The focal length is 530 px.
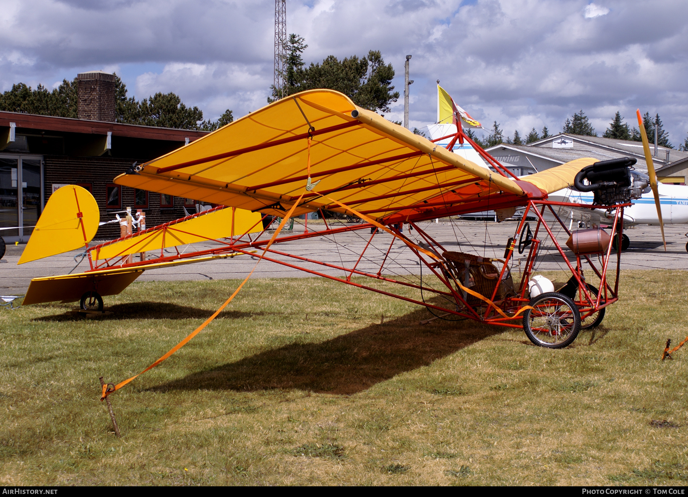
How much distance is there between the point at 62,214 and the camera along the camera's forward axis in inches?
337

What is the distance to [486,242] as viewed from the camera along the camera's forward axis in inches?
928

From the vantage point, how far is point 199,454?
385 centimetres

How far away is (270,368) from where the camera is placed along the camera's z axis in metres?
6.15

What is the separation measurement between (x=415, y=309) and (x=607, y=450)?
5935mm

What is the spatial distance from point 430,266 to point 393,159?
2786 mm

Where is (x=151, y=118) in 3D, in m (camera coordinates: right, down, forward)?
(-22.97, -15.47, 62.91)

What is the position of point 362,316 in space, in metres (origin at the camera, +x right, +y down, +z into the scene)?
(0.33, 1.16, 9.07)

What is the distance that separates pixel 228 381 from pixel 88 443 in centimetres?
182

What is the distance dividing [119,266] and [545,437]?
7197mm

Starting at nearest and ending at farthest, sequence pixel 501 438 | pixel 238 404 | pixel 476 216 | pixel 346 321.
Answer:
pixel 501 438
pixel 238 404
pixel 346 321
pixel 476 216

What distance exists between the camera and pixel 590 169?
23.1ft

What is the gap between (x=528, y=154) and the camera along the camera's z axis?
45.3 metres

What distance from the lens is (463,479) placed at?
11.3ft

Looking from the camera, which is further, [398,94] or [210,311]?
[398,94]

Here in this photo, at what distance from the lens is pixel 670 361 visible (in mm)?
5992

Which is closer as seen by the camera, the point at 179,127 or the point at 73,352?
the point at 73,352

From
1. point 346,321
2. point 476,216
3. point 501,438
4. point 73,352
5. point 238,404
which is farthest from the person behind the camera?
point 476,216

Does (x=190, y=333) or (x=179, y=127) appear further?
(x=179, y=127)

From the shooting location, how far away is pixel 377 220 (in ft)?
27.1

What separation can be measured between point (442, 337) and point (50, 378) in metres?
5.03

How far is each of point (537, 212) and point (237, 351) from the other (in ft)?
14.2

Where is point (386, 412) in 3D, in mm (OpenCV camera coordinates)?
(379, 1471, 4727)
